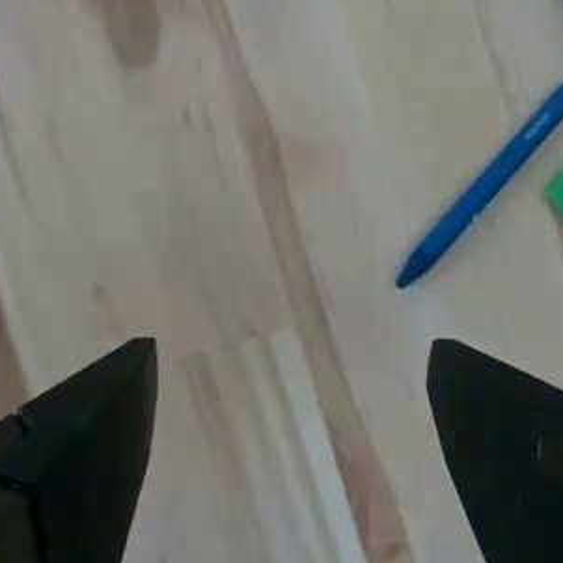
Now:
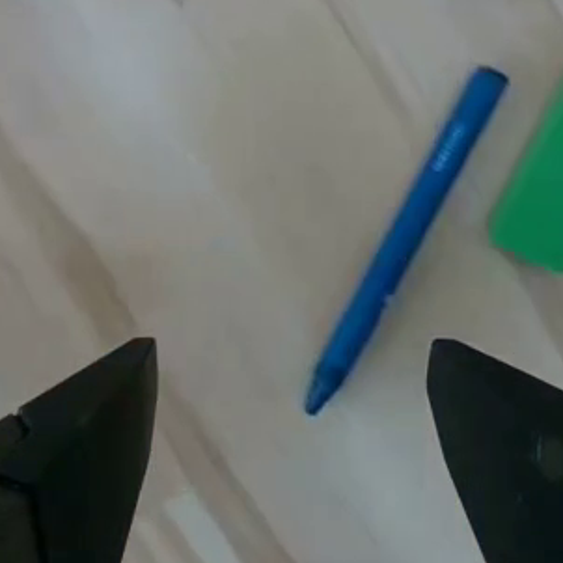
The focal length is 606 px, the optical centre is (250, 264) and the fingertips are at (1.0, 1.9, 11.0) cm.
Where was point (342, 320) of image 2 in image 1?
[440, 221]
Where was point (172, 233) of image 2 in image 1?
[332, 129]
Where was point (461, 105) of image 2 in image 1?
[550, 101]
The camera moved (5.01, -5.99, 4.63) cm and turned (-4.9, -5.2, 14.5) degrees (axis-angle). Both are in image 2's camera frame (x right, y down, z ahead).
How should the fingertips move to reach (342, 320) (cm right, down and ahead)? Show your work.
Match in image 1: (440, 221)
Lens distortion: small
Corrected for the turn = (440, 221) rotated by (4.9, 5.2, -14.5) degrees = (480, 111)
Disparity in y = 111 - 320 = -209 px
Pixels from centre = 111 - 264 = -153 px
Depth = (focal length * move down - pixels from centre * move ahead) / disparity = (606 * (-5.99) - (-153) * 4.63) / (-209) = (-3629.94 - (-708.39)) / (-209) = -2921.55 / (-209) = 14.0 cm
Right of the camera = (x - centre x) * depth / focal length = (342 - 250) * 14.0 / 606 = 2.1 cm
Down from the camera = (y - centre y) * depth / focal length = (320 - 264) * 14.0 / 606 = 1.3 cm
Offset = (right, down, depth) - fingertips = (2.1, 1.3, 14.0) - (1.0, 1.9, 11.0) = (1.1, -0.6, 3.0) cm
Is that point where the fingertips would close? no
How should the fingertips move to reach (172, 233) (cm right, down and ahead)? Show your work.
Match in image 1: (332, 129)
Lens distortion: small
Corrected for the turn = (332, 129) rotated by (4.9, 5.2, -14.5) degrees = (346, 47)
Disparity in y = 47 - 233 = -186 px
Pixels from centre = 47 - 264 = -217 px
Depth = (focal length * move down - pixels from centre * move ahead) / disparity = (606 * (-5.99) - (-217) * 4.63) / (-186) = (-3629.94 - (-1004.71)) / (-186) = -2625.23 / (-186) = 14.1 cm
Right of the camera = (x - centre x) * depth / focal length = (172 - 250) * 14.1 / 606 = -1.8 cm
Down from the camera = (y - centre y) * depth / focal length = (233 - 264) * 14.1 / 606 = -0.7 cm
Offset = (right, down, depth) - fingertips = (-1.8, -0.7, 14.1) - (1.0, 1.9, 11.0) = (-2.8, -2.6, 3.1) cm
Is that point where the fingertips would close? no
